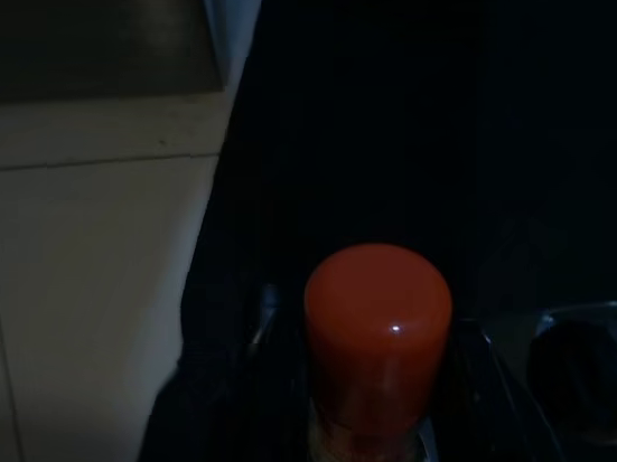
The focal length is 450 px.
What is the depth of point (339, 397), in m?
0.077
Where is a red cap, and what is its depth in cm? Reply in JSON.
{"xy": [376, 301], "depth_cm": 7.1}
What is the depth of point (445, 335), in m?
0.072
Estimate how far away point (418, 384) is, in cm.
7.5
